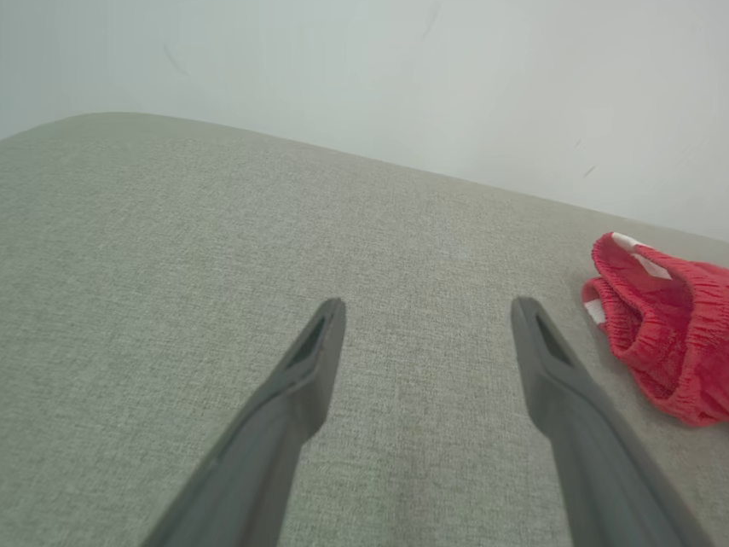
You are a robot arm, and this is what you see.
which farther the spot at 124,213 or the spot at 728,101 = The spot at 728,101.
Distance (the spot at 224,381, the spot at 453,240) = 19 cm.
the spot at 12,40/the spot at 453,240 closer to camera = The spot at 453,240.
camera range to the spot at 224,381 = 19 cm.
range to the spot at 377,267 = 26 cm.
